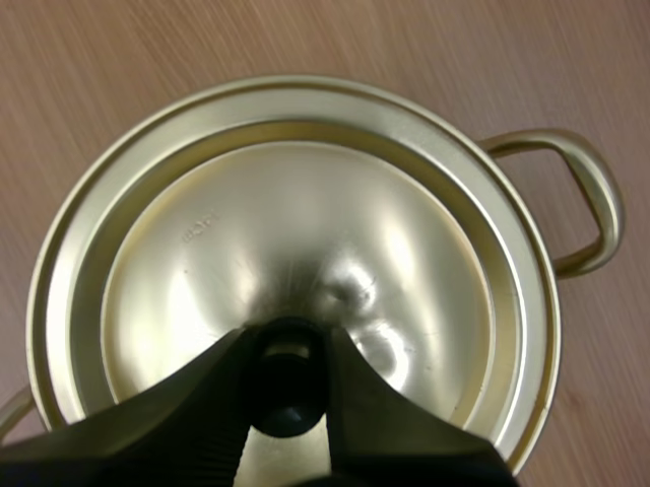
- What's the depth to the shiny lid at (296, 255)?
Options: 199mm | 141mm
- 141mm
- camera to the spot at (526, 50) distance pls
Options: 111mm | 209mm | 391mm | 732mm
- 209mm
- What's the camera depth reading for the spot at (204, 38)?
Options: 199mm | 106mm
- 199mm
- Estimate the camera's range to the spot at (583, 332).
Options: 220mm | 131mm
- 220mm
